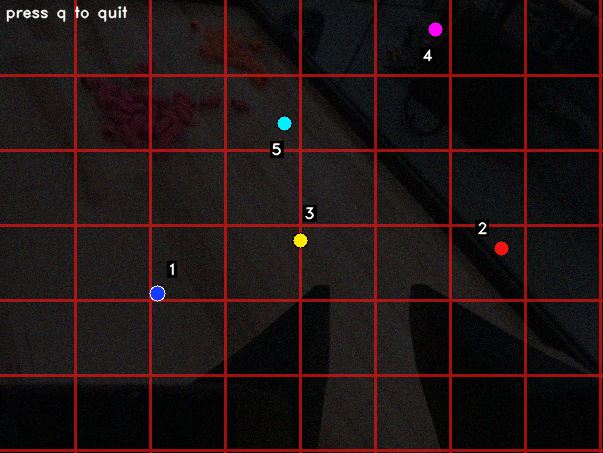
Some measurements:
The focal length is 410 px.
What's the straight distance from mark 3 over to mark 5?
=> 0.173 m
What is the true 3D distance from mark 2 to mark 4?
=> 2.271 m
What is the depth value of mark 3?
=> 0.367 m
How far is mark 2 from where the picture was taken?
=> 1.804 m
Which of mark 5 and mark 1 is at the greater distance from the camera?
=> Mark 5
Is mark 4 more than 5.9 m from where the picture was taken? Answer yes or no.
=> No
